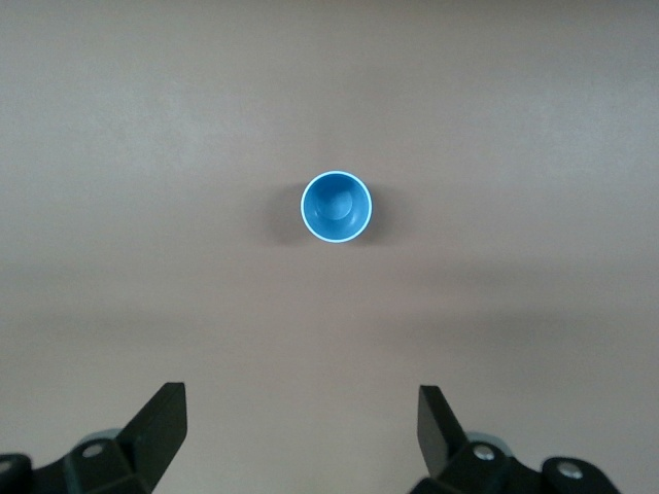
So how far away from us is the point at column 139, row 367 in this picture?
58.3 cm.

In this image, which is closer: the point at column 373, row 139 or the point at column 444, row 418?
The point at column 444, row 418.

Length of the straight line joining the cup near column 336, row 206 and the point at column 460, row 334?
25.6 cm.

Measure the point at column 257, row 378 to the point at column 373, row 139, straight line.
37.6 cm.

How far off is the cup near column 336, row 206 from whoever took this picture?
54.1 cm.

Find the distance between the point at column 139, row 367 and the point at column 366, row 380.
33.4 cm.

